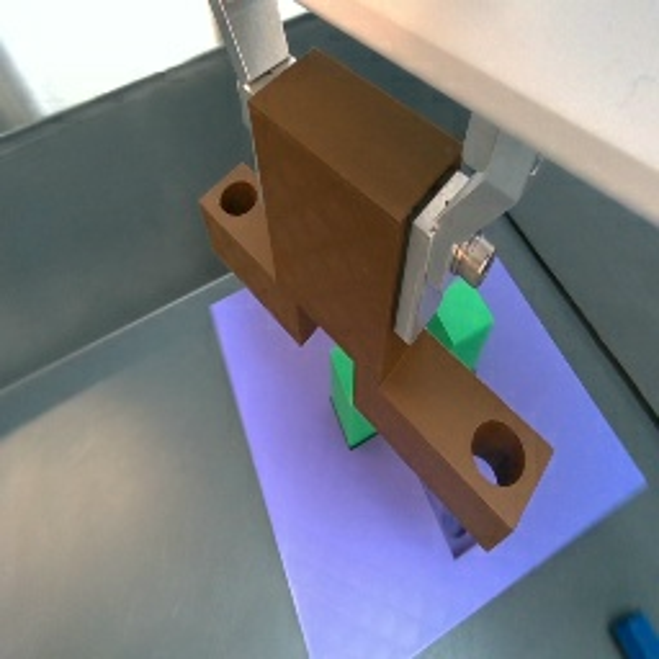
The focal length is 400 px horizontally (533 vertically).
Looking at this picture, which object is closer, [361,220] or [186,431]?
[361,220]

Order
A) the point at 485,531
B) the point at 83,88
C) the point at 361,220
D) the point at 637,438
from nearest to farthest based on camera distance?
the point at 361,220 → the point at 485,531 → the point at 637,438 → the point at 83,88

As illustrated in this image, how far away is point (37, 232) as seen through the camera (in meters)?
0.311

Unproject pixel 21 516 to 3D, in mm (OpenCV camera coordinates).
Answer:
(-242, 113, 320)

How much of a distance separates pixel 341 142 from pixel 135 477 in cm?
29.9

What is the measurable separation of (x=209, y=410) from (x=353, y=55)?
0.876 feet

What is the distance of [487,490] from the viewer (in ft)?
0.469

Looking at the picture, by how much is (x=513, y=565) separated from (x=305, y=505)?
0.431ft

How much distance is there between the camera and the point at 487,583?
0.789 ft

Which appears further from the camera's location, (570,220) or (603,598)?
(570,220)

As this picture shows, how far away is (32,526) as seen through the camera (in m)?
0.317

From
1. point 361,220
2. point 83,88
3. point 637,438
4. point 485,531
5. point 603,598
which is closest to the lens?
point 361,220

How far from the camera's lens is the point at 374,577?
0.802 feet

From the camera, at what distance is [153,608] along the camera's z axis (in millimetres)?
291

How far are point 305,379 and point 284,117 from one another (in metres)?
0.194

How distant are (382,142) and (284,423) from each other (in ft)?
0.655

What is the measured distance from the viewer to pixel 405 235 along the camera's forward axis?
0.105 meters

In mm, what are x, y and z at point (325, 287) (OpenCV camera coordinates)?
(1, -12, 148)

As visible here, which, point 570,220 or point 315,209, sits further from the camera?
point 570,220

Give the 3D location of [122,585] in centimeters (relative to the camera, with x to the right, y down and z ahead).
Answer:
(-15.0, 14.4, 29.8)

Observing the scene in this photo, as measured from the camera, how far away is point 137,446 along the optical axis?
0.339 meters

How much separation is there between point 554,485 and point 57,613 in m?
0.357

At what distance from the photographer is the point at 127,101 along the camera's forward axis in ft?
0.971
